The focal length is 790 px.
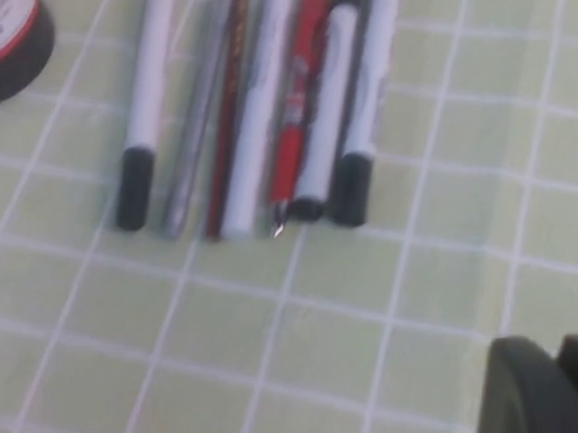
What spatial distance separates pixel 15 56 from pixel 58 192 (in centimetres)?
7.6

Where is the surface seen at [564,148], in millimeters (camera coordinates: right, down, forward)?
(127, -32, 380)

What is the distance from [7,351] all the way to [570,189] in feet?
0.867

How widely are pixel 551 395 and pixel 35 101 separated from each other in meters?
0.366

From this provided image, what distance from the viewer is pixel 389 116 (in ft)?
1.294

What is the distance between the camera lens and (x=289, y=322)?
0.345 meters

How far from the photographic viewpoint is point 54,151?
0.395 metres

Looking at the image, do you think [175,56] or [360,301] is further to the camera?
[175,56]

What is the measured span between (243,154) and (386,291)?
0.093 meters

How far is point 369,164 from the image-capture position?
0.369 m

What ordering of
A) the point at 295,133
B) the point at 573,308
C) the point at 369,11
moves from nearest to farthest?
the point at 573,308
the point at 295,133
the point at 369,11

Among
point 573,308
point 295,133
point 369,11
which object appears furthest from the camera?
point 369,11

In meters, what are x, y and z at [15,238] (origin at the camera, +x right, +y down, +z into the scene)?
(-0.131, 0.010, 0.372)

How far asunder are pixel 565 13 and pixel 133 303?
260mm

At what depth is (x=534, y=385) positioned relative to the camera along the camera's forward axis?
9.8 centimetres

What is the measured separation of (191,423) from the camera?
0.325 m

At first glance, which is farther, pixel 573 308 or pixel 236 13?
pixel 236 13

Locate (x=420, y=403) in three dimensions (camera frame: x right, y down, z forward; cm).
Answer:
(5.4, 7.7, 32.5)

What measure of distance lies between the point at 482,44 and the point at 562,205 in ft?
0.316

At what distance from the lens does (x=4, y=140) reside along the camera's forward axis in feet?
1.314

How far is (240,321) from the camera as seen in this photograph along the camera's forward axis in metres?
0.347

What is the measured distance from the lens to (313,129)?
378 mm

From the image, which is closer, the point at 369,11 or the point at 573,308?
the point at 573,308
